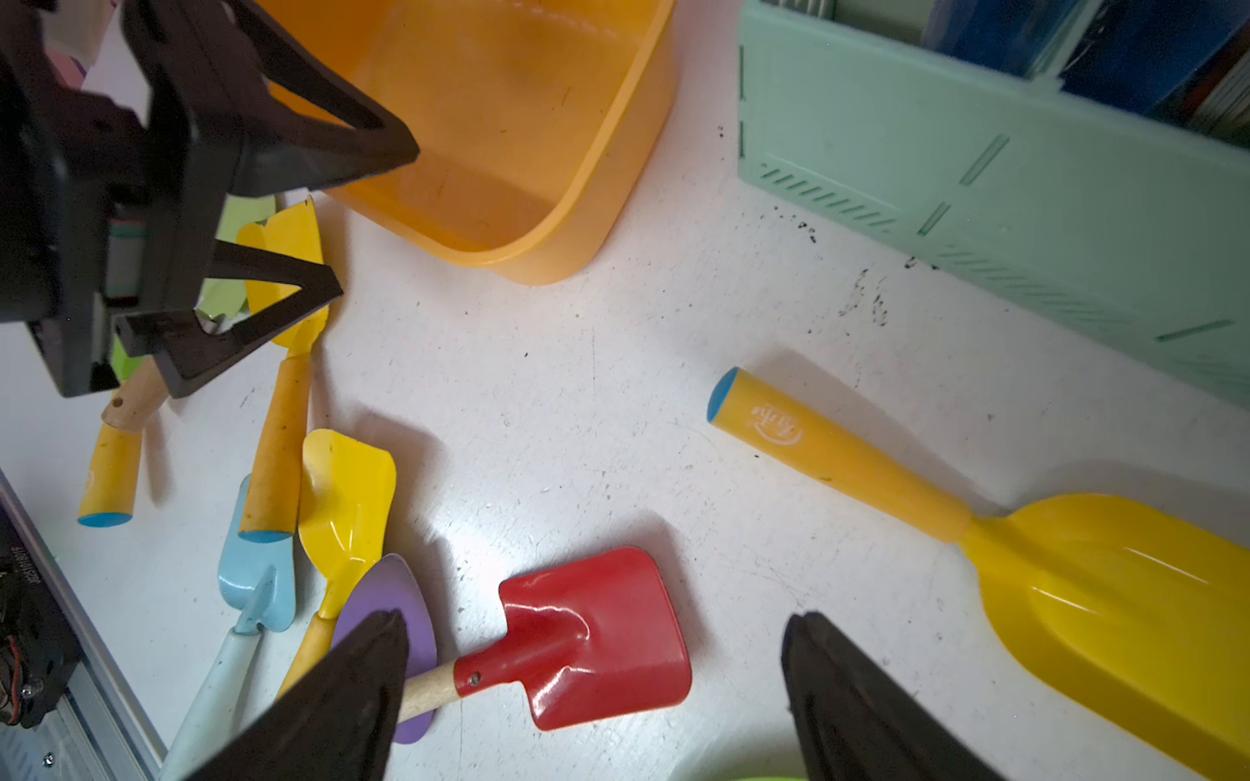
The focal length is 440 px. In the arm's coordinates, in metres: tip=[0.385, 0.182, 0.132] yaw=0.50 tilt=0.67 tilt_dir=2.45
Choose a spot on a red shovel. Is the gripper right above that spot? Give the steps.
Red shovel: pixel (592, 646)
Spot straight below the gripper: (678, 541)
Offset right in the image ~ -0.041 m
Offset up in the image ~ -0.047 m
Image right, in the arm's axes = (cos(yaw), sin(yaw)) = (cos(0.50), sin(0.50)) = (0.878, 0.479)
Image up, in the arm's axes = (-sin(yaw), cos(yaw)) = (-0.479, 0.878)
Move = offset right * image right + offset up * image up = -0.041 * (0.878, 0.479) + (-0.047) * (-0.479, 0.878) = (-0.013, -0.061) m
New position = tip + move = (0.385, 0.182) + (-0.013, -0.061) = (0.372, 0.121) m
Distance to move = sqrt((-0.013)**2 + (-0.061)**2) = 0.062 m
Lined up (within 0.02 m)? 0.062 >= 0.02, so no
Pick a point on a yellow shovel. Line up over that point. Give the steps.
Yellow shovel: pixel (1113, 589)
Spot straight below the gripper: (678, 541)
Offset right in the image ~ 0.158 m
Offset up in the image ~ -0.005 m
Image right, in the arm's axes = (cos(yaw), sin(yaw)) = (cos(0.50), sin(0.50)) = (0.878, 0.479)
Image up, in the arm's axes = (-sin(yaw), cos(yaw)) = (-0.479, 0.878)
Move = offset right * image right + offset up * image up = 0.158 * (0.878, 0.479) + (-0.005) * (-0.479, 0.878) = (0.141, 0.071) m
New position = tip + move = (0.385, 0.182) + (0.141, 0.071) = (0.526, 0.253) m
Distance to move = sqrt(0.141**2 + 0.071**2) = 0.158 m
Lined up to begin with (within 0.02 m)? 0.158 >= 0.02, so no
